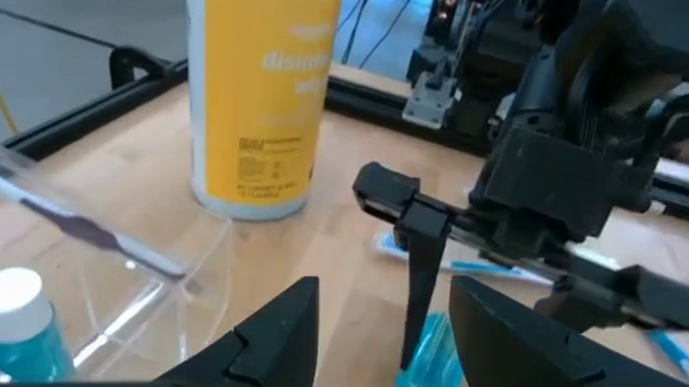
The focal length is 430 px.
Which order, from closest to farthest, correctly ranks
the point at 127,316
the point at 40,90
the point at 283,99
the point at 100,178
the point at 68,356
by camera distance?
the point at 68,356 < the point at 127,316 < the point at 283,99 < the point at 100,178 < the point at 40,90

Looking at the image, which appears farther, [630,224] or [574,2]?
[630,224]

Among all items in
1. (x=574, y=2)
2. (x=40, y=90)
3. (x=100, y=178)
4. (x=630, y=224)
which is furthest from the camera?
(x=40, y=90)

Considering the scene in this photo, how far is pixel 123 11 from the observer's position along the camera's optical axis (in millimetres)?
3208

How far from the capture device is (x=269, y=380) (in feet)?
0.202

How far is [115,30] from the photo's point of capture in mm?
2901

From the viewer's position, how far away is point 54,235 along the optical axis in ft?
1.023

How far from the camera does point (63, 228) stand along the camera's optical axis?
0.195 m

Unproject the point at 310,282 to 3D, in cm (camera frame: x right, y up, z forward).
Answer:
(-0.8, -2.1, 10.1)

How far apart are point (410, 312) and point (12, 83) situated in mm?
2589

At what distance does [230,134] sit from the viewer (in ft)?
1.034

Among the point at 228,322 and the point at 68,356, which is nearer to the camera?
the point at 68,356

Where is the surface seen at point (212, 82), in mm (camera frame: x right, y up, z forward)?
(-89, 75, 296)

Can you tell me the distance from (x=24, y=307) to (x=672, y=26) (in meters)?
0.265

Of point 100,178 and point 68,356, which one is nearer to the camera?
point 68,356

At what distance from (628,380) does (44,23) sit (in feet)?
11.640

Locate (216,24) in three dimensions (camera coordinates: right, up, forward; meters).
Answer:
(-0.080, 0.105, 0.274)

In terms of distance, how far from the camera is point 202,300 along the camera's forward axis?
289 millimetres

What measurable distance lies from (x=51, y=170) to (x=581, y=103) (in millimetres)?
402

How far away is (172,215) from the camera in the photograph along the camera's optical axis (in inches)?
13.86

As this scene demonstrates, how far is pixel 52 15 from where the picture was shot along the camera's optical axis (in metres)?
2.913

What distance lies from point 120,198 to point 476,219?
11.31 inches

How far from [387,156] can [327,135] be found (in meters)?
0.075
